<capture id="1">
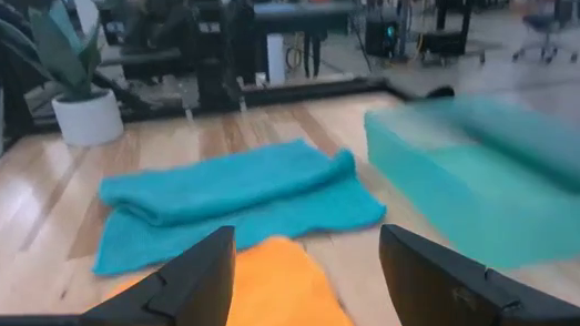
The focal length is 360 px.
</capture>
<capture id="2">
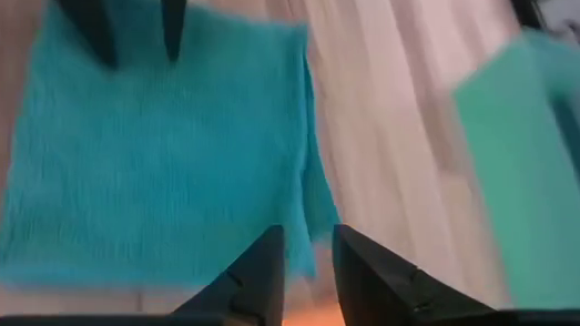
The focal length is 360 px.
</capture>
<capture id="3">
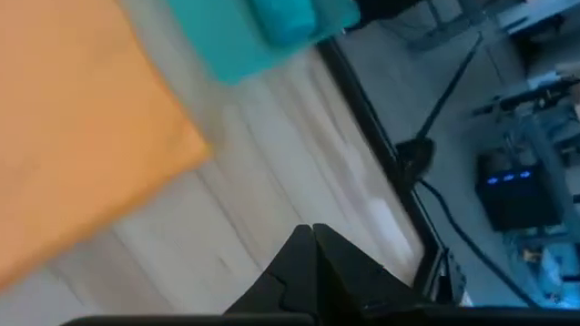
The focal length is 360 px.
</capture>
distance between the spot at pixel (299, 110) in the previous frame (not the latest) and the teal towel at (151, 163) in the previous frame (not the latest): 9.7 centimetres
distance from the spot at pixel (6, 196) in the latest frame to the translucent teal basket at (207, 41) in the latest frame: 18.7 centimetres
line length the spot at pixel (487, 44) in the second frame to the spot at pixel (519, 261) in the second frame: 24.7 centimetres
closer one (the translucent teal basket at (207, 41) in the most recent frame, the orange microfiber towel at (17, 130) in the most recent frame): The orange microfiber towel
